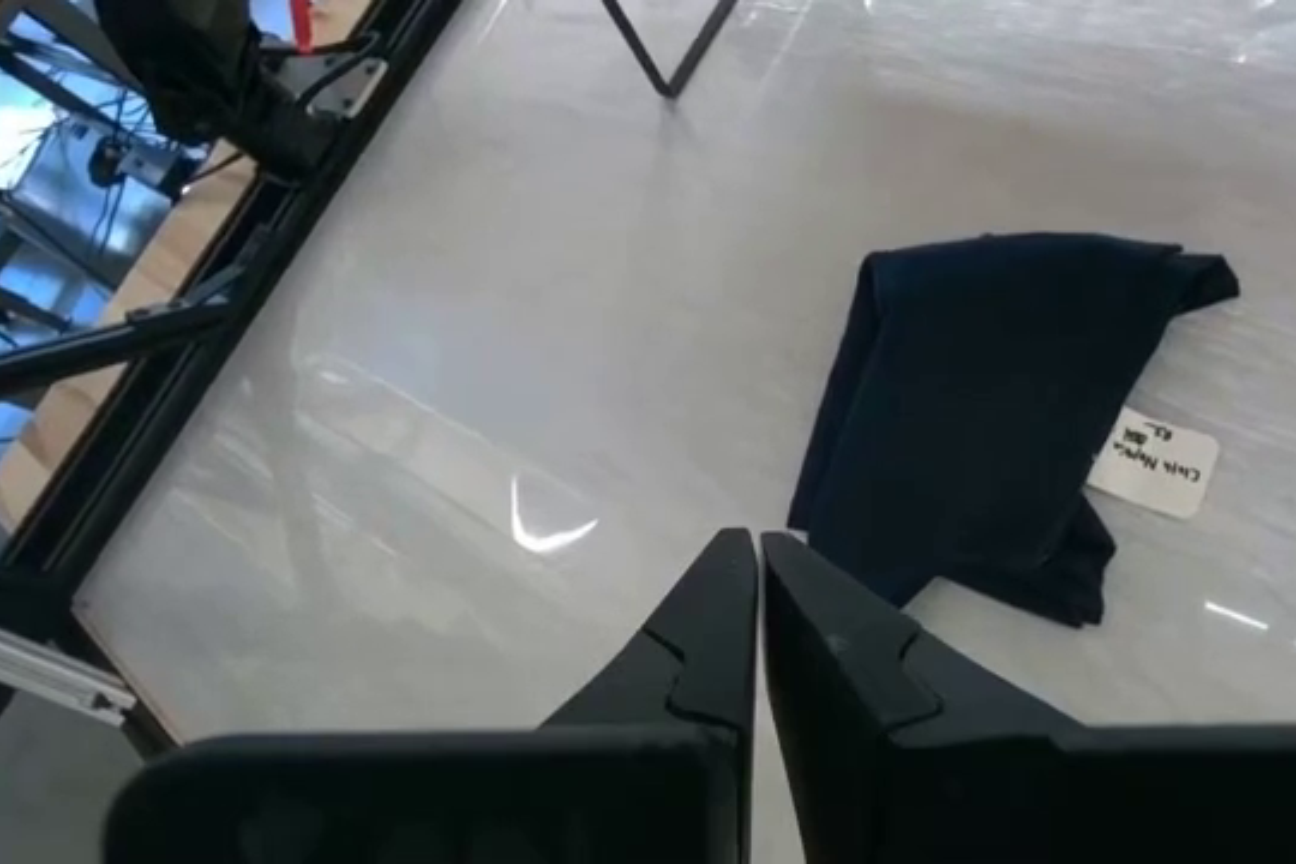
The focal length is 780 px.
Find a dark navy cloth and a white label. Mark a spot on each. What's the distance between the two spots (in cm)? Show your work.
Dark navy cloth: pixel (992, 409), depth ≈ 30.3 cm
White label: pixel (1158, 464), depth ≈ 30.4 cm
Offset across the image ≈ 7.0 cm
Depth offset = 30.4 - 30.3 = 0.1 cm
Straight-line distance = sqrt(offset across the image^2 + depth offset^2) = sqrt(7.0^2 + 0.1^2) = 7.0 cm
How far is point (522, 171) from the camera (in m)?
0.511
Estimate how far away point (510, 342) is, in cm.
46.5
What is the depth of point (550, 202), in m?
0.491
